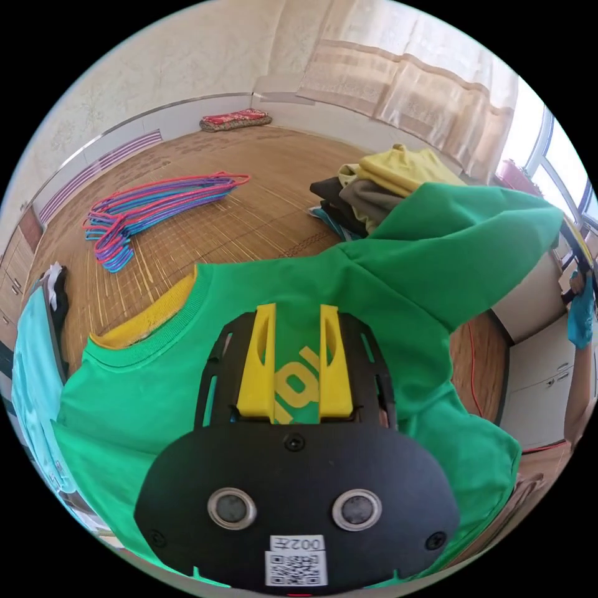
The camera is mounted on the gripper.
Guess how far the surface at <389, 187> is from the lens. (Unit: cm) Digits only.
16.1
Where along the depth axis is the surface at <324, 231>, counting from the camera? (Unit: cm) Digits only.
33.1
How far is the surface at <334, 196> from the surface at <334, 380>? (Unit: cm) Digits only.
28.3
When you look at this photo, can you tell me which of the two, the surface at <250, 295> or the surface at <244, 340>, is positioned farther away from the camera that took it?
surface at <250, 295>
hey which is further back, the surface at <334, 380> or the surface at <334, 196>
surface at <334, 196>
